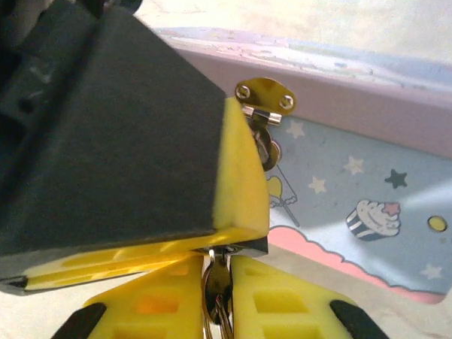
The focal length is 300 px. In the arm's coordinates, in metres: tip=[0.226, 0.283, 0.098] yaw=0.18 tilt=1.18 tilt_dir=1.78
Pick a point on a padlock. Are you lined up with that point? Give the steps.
Padlock: pixel (256, 247)
Where the gripper would land if lowered vertically: (217, 271)
Error right in the image ≈ 0.013 m
Error up in the image ≈ 0.002 m
Image right, in the arm's axes = (cos(yaw), sin(yaw)) = (cos(0.18), sin(0.18)) = (0.984, 0.179)
Image up, in the arm's axes = (-sin(yaw), cos(yaw)) = (-0.179, 0.984)
Move = error right * image right + error up * image up = 0.013 * (0.984, 0.179) + 0.002 * (-0.179, 0.984) = (0.012, 0.004) m
Target = tip + move = (0.226, 0.283) + (0.012, 0.004) = (0.238, 0.287) m
Length of the move = sqrt(0.012^2 + 0.004^2) = 0.013 m
Lined up (within 0.02 m)? 0.013 < 0.02, so yes
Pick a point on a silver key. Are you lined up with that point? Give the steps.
Silver key: pixel (216, 292)
Where the gripper would land if lowered vertically: (217, 271)
Error right in the image ≈ 0.000 m
Error up in the image ≈ -0.009 m
Image right, in the arm's axes = (cos(yaw), sin(yaw)) = (cos(0.18), sin(0.18)) = (0.984, 0.179)
Image up, in the arm's axes = (-sin(yaw), cos(yaw)) = (-0.179, 0.984)
Move = error right * image right + error up * image up = 0.000 * (0.984, 0.179) + (-0.009) * (-0.179, 0.984) = (0.002, -0.009) m
Target = tip + move = (0.226, 0.283) + (0.002, -0.009) = (0.228, 0.274) m
Length of the move = sqrt(0.002^2 + (-0.009)^2) = 0.009 m
Lined up (within 0.02 m)? 0.009 < 0.02, so yes
